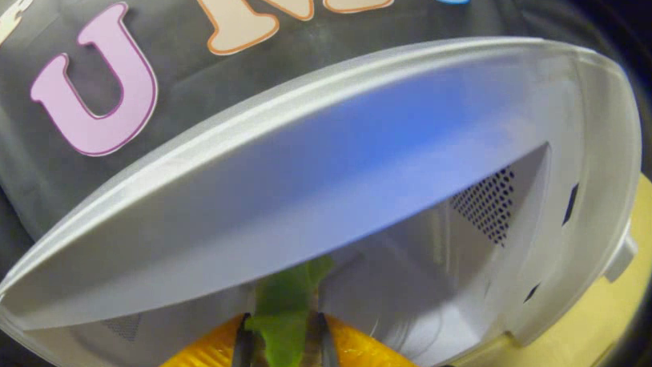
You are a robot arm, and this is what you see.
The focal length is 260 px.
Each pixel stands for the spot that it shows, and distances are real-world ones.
The vector from the spot at x=206, y=103 to the spot at x=89, y=98 has a length of 0.241 m.
The image puts the spot at x=88, y=334 at a depth of 0.094 m.
How much farther the spot at x=89, y=98 is than the spot at x=399, y=359 from the camera: 0.209 m.
